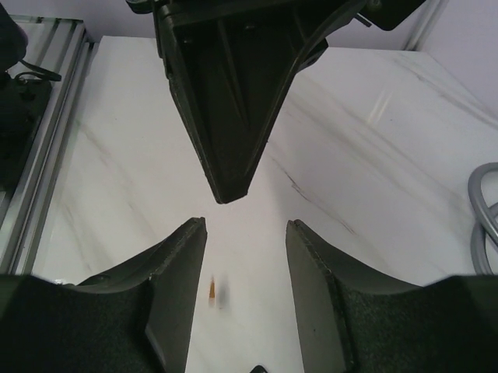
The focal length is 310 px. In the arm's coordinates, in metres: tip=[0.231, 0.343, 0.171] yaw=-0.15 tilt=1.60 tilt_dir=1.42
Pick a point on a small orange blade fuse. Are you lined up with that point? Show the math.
Small orange blade fuse: at (212, 287)
Going straight down, the gripper lands at: (215, 325)
Error right in the image ≈ -0.006 m
Error up in the image ≈ 0.033 m
Image right, in the arm's axes = (cos(yaw), sin(yaw)) = (cos(-0.15), sin(-0.15)) = (0.989, -0.149)
Image up, in the arm's axes = (-sin(yaw), cos(yaw)) = (0.149, 0.989)
Move = error right × image right + error up × image up = -0.006 × (0.989, -0.149) + 0.033 × (0.149, 0.989) = (-0.001, 0.034) m
Target = tip + move = (0.231, 0.343) + (-0.001, 0.034) = (0.230, 0.377) m
Length of the move = √((-0.001)² + 0.034²) = 0.034 m
Lined up (within 0.02 m)? 0.034 ≥ 0.02, so no
